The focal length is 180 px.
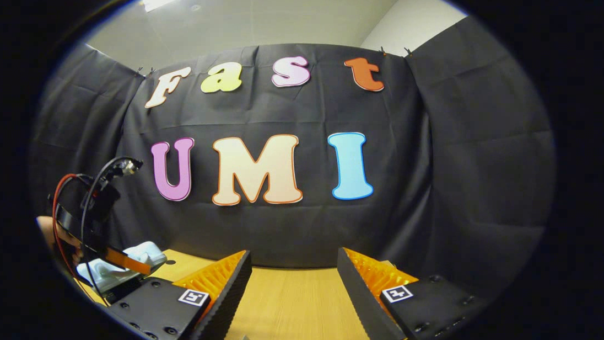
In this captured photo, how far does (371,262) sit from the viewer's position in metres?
0.116

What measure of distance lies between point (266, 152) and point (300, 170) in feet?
0.540

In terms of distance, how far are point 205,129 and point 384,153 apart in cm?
82.6

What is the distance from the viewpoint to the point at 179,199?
2.083 feet

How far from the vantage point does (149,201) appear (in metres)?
0.636

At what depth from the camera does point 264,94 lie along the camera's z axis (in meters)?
0.773

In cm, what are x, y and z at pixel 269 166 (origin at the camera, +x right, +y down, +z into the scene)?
(-13.4, -1.7, 71.4)

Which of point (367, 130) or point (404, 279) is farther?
point (367, 130)

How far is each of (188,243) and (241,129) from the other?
647mm

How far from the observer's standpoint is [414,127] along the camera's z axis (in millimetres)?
788

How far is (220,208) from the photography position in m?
0.672

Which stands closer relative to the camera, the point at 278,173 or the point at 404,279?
the point at 404,279

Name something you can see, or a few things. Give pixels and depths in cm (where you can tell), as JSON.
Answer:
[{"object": "table", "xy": [294, 307], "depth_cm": 40.0}, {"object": "suitcase", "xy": [148, 253]}]

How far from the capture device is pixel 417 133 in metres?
0.796

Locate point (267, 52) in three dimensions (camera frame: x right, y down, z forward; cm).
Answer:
(-19.5, -78.8, 81.6)

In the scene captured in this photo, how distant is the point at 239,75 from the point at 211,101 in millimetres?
217

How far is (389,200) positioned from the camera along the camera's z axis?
2.384 feet

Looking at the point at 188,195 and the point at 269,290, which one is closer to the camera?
the point at 269,290
